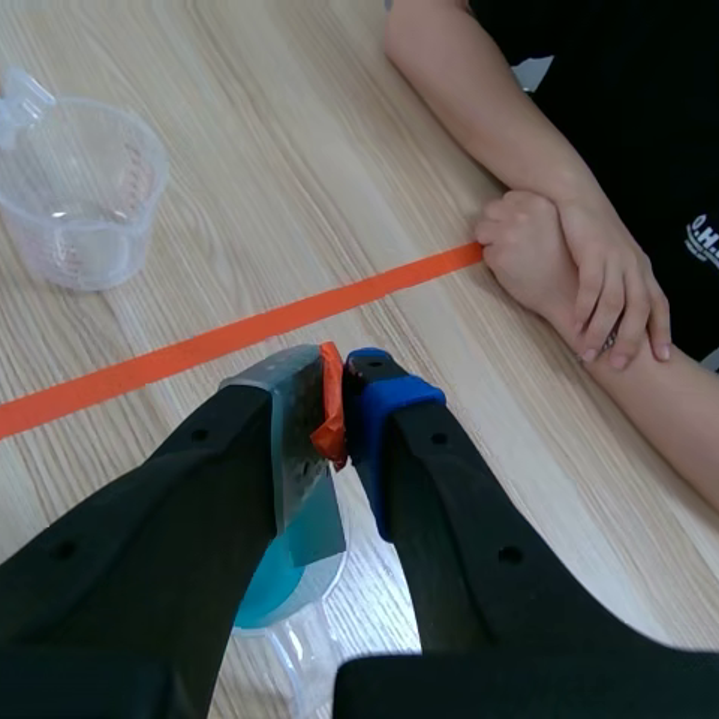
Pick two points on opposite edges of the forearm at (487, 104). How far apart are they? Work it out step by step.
Real size: about 7.1 cm
Edge pixels: (453, 133), (515, 82)
Size in the image = sqrt((515 - 453)^2 + (133 - 82)^2) = 80 px
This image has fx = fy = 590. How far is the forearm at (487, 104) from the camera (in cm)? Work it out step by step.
Depth = focal length * real size / size in the image = 590 * 7.1 / 80 = 52.4 cm
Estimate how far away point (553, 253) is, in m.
0.489
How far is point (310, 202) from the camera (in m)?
0.481
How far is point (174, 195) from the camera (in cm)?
43.6
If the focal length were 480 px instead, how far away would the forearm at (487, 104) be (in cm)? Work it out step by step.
Depth = focal length * real size / size in the image = 480 * 7.1 / 80 = 42.6 cm
